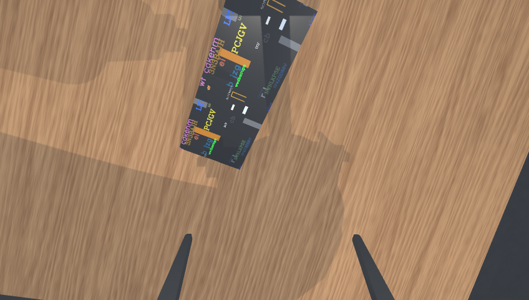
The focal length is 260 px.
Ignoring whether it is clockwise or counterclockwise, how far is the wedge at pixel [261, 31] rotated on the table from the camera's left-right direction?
68 degrees.

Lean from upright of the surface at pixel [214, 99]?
64 degrees.

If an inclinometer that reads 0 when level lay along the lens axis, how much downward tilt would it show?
77 degrees.

